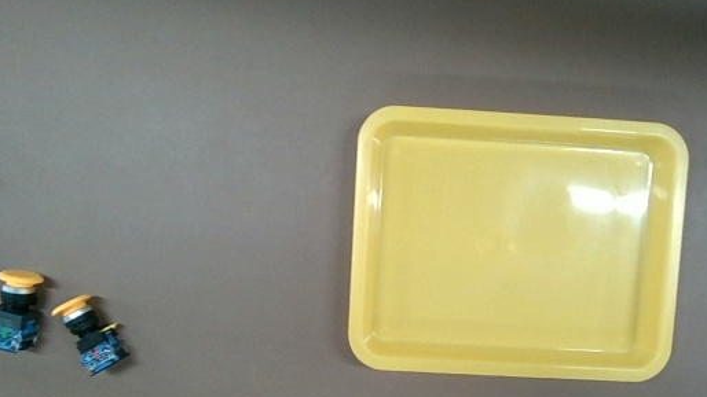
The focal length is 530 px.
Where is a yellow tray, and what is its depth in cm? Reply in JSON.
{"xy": [516, 242], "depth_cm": 56.1}
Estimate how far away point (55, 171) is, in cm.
55.2
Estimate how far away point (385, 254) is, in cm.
56.0
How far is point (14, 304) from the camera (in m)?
0.535
